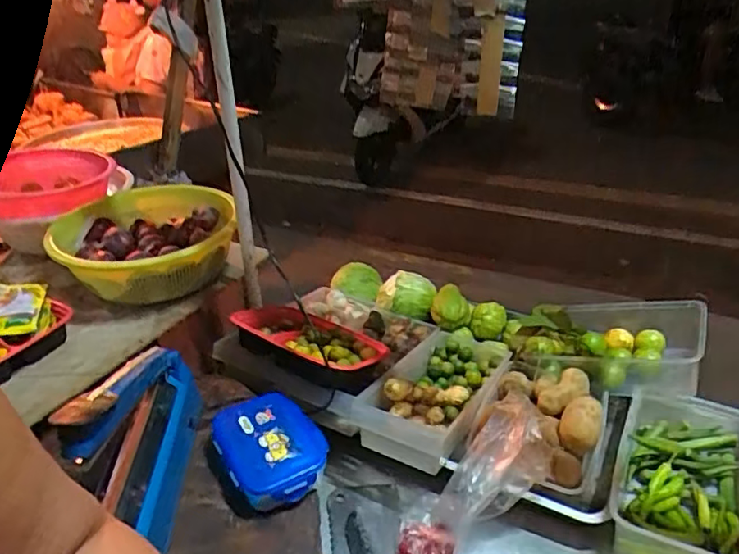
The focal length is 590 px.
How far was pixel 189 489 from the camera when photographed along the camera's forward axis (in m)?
0.682

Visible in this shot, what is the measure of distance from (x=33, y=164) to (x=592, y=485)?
1.148m

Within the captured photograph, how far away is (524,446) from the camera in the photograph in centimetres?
68.1

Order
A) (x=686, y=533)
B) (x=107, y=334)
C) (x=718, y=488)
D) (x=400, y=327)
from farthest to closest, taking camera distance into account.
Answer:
(x=400, y=327) > (x=107, y=334) > (x=718, y=488) > (x=686, y=533)

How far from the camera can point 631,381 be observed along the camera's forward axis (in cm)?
85.7

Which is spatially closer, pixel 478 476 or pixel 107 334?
pixel 478 476

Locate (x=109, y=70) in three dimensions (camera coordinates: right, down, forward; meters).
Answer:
(-0.957, -0.762, 2.155)

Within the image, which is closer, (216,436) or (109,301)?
(216,436)

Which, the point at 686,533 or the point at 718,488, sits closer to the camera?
the point at 686,533

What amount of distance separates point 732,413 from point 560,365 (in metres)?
0.231

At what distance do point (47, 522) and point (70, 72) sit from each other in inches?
87.73

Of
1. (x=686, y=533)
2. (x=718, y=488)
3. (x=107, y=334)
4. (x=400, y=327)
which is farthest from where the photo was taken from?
(x=400, y=327)

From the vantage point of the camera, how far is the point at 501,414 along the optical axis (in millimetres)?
728

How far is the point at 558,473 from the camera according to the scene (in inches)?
28.66

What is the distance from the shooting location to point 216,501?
66.6 cm

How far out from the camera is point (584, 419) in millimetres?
752

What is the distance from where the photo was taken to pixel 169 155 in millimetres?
1334

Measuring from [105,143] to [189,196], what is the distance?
78.2 cm

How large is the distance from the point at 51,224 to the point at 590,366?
2.865 feet

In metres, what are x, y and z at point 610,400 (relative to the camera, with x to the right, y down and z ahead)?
(0.358, 0.183, 0.869)

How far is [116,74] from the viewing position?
212.6cm

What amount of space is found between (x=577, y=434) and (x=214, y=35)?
0.699 metres

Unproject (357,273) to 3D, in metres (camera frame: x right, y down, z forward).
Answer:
(-0.023, -0.007, 1.093)
